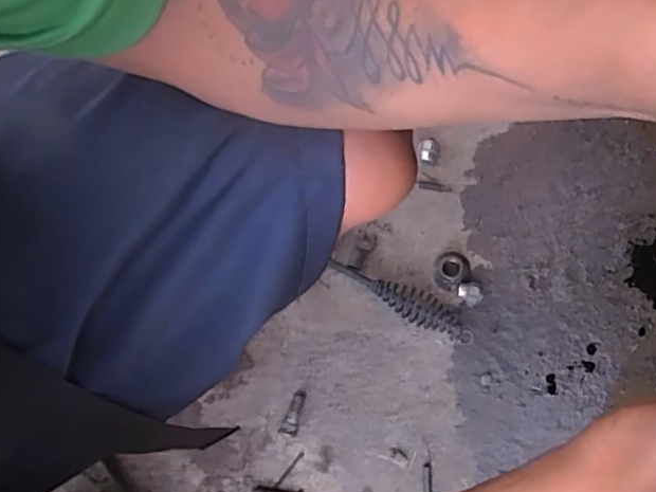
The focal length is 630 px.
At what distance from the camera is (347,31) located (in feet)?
0.74

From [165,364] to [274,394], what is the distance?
0.33 m

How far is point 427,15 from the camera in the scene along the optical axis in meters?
0.21

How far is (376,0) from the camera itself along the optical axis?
8.59 inches

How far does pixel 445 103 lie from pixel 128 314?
0.664ft

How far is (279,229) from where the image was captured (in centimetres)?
32.9

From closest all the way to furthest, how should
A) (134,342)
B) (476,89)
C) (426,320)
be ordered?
(476,89) < (134,342) < (426,320)

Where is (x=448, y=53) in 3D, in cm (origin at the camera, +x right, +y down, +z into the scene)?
(4.0, -6.4, 20.7)

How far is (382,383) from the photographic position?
0.65 m

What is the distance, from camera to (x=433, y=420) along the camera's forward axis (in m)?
0.62

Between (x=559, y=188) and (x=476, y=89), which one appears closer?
(x=476, y=89)

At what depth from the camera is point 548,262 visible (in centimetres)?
64.3

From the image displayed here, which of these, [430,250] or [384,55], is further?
[430,250]

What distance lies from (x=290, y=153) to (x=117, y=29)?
0.286ft

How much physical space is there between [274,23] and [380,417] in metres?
0.47

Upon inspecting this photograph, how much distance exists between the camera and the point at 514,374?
62.4cm

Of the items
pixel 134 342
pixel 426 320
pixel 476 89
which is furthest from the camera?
pixel 426 320

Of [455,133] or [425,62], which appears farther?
[455,133]

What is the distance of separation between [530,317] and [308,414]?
251 millimetres

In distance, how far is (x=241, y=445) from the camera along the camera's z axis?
0.65 metres

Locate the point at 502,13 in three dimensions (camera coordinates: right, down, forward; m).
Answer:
(0.054, -0.072, 0.190)

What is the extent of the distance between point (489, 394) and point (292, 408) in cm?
20.2

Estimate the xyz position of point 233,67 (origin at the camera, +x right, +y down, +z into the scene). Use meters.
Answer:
(-0.036, -0.071, 0.267)
